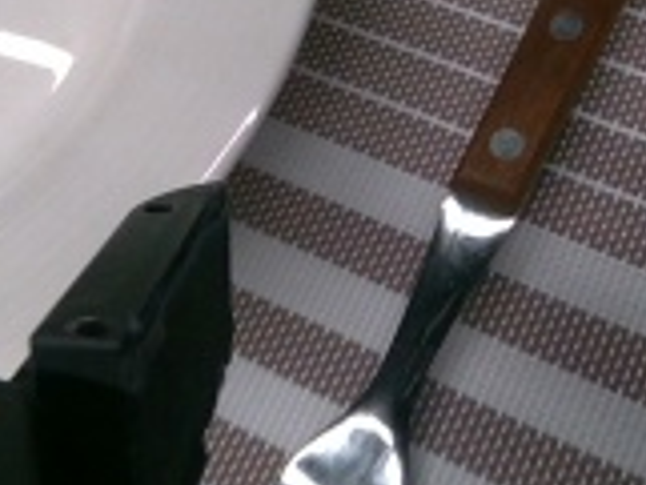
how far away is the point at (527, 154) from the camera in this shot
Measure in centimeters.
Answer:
Somewhere near 15.8 cm.
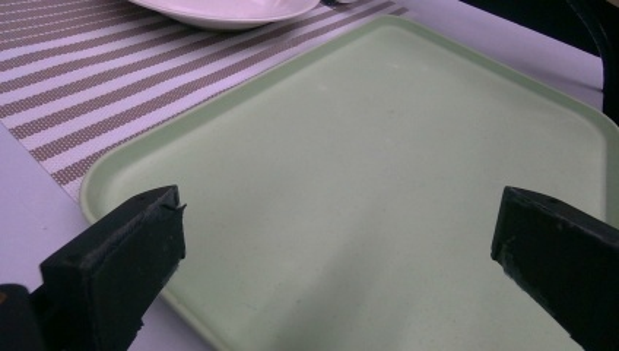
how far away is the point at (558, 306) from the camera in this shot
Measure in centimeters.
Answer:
Somewhere near 7.1 cm.
